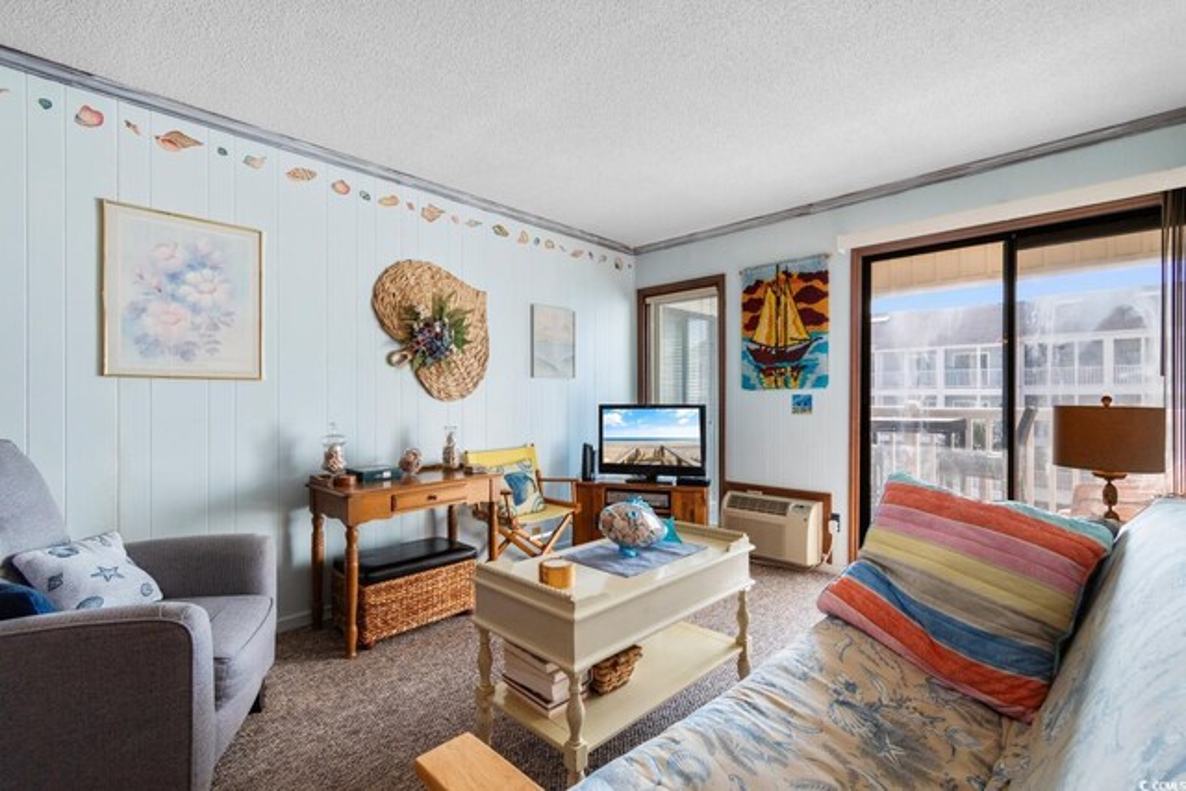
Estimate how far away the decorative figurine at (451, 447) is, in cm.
314.8
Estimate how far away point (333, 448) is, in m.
2.666
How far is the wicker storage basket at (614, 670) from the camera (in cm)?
172.6
